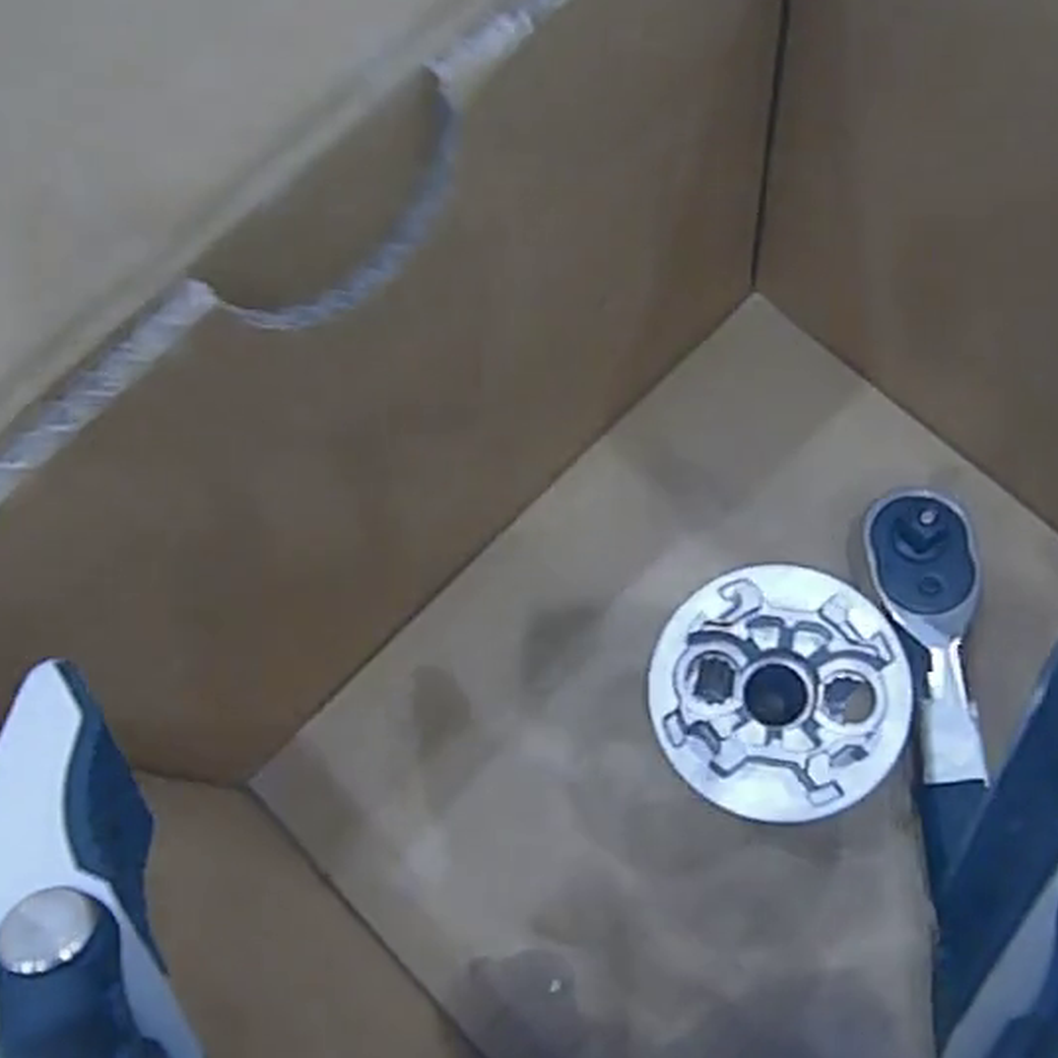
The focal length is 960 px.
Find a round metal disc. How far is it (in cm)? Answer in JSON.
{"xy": [775, 672], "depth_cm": 22.1}
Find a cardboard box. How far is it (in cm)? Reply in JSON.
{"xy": [251, 125], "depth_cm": 13.8}
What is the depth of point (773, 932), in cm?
25.3
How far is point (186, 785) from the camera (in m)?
0.242
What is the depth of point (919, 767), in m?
0.251
